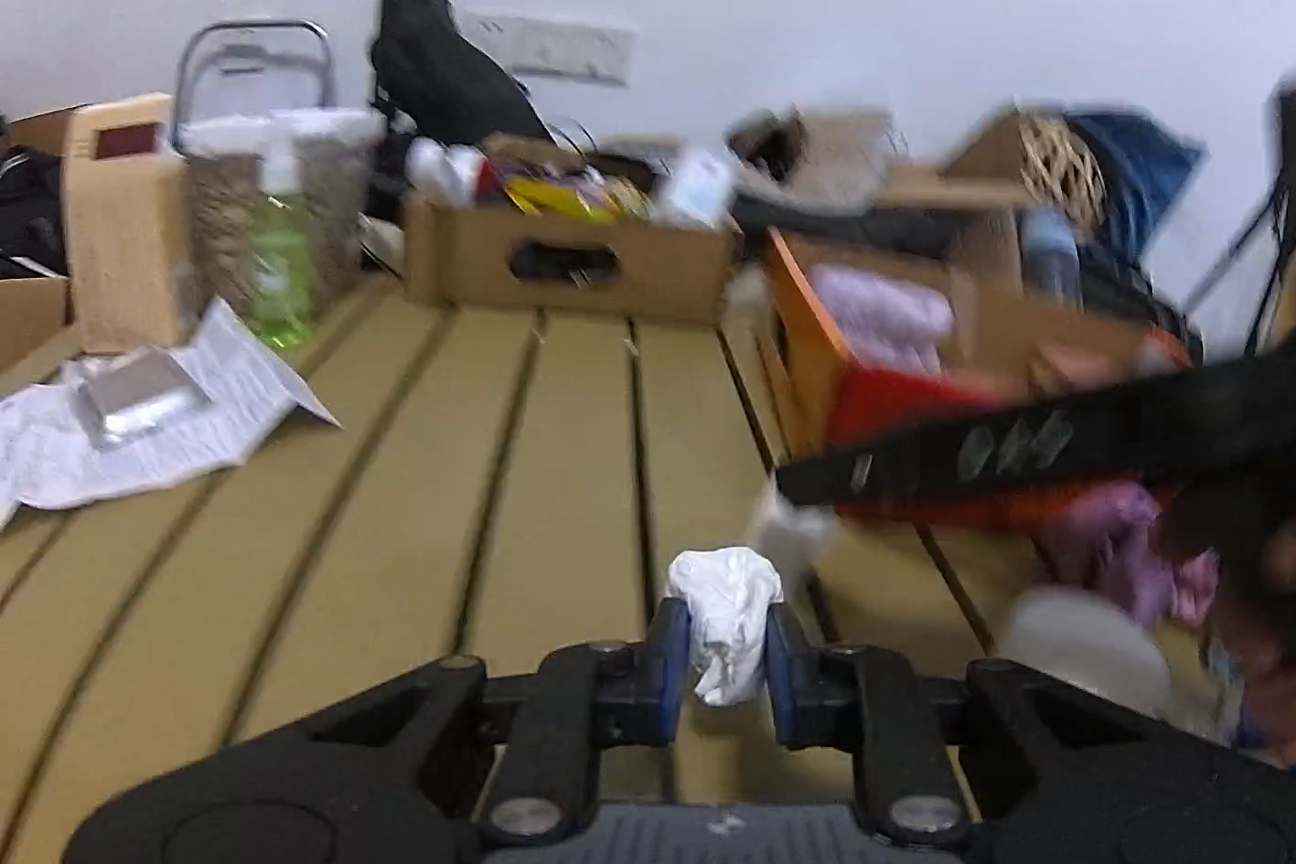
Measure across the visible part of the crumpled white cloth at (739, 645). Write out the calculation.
Actual size ≈ 3.5 cm
Edges: (714, 551), (754, 697)
Apparent size = √((754 - 714)² + (697 - 551)²) = 151 px
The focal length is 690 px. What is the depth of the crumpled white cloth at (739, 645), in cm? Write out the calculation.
Distance from the camera = focal length × actual size / apparent size = 690 × 3.5 / 151 = 16.0 cm
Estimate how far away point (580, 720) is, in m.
0.079
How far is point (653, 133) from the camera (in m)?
0.916
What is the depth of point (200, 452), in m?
0.220
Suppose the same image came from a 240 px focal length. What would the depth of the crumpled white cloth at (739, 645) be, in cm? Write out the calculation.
Distance from the camera = focal length × actual size / apparent size = 240 × 3.5 / 151 = 5.6 cm
